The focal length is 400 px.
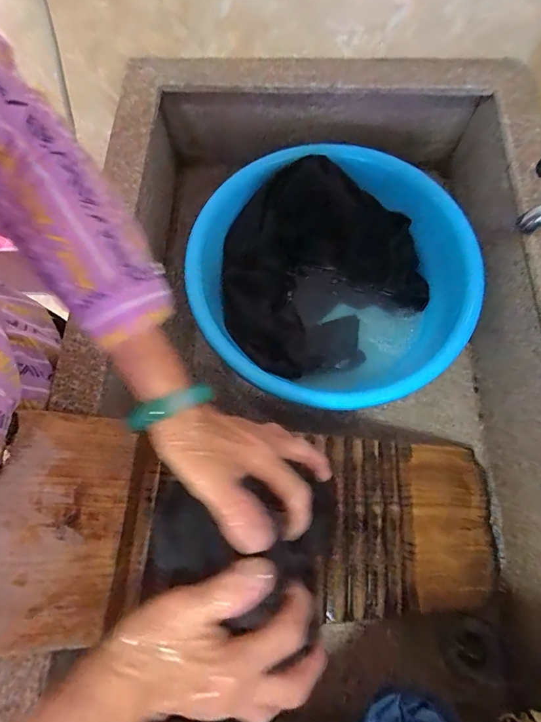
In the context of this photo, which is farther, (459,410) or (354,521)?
(459,410)

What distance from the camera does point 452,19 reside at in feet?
1.450

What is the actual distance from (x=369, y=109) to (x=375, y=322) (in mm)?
298

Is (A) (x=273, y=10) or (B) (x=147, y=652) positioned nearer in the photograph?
(B) (x=147, y=652)

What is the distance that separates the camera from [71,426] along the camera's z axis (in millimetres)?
354

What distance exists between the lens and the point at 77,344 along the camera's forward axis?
1.300 feet

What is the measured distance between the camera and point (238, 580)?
9.46 inches

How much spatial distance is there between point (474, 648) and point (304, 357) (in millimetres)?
375

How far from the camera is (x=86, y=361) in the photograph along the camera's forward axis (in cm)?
39.0

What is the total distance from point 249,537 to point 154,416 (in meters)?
0.101

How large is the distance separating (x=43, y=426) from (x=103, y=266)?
0.168 meters

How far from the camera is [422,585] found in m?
0.435

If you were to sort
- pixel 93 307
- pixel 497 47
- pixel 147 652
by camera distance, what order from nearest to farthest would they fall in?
pixel 147 652, pixel 93 307, pixel 497 47

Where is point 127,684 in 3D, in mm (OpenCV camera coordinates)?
(-77, 173, 231)

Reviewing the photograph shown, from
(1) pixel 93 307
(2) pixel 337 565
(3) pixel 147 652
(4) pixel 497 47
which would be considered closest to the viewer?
(3) pixel 147 652

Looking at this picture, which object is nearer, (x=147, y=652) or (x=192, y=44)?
(x=147, y=652)

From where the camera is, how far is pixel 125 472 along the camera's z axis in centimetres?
36.1

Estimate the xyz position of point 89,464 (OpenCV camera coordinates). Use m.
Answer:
(-0.156, 0.087, 0.353)

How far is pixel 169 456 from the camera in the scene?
0.265 meters

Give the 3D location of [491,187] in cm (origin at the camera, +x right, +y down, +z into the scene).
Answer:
(31.8, -25.1, 54.5)

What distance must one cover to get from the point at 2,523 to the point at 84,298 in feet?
0.638

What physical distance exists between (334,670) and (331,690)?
0.64 inches

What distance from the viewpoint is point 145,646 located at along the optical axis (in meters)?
0.235
